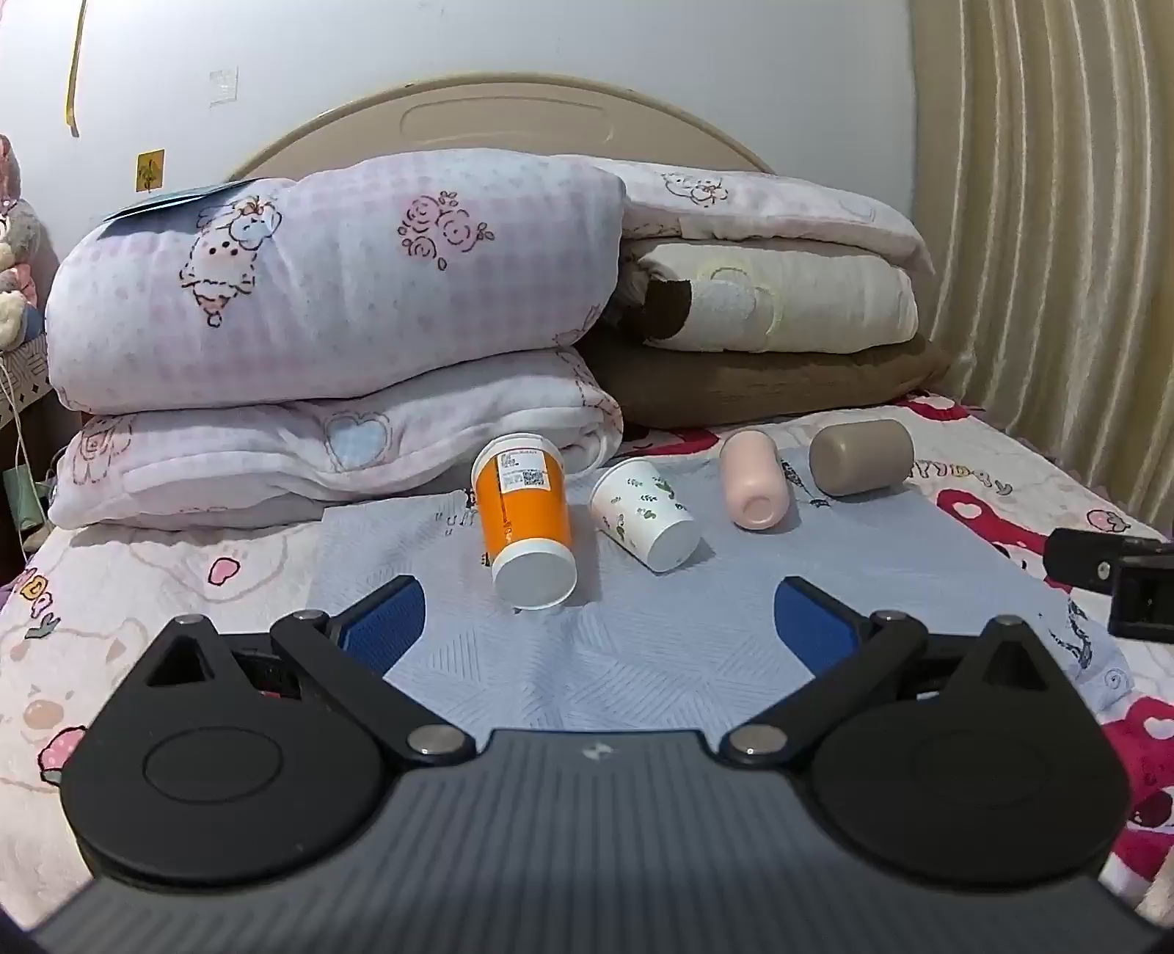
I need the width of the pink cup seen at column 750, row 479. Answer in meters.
0.059
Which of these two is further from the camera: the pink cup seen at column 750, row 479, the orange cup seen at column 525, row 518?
pink cup
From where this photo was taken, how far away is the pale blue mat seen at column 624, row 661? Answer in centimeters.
35.2
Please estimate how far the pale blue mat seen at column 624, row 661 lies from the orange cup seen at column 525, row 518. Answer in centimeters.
12.5
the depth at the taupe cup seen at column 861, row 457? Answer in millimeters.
518
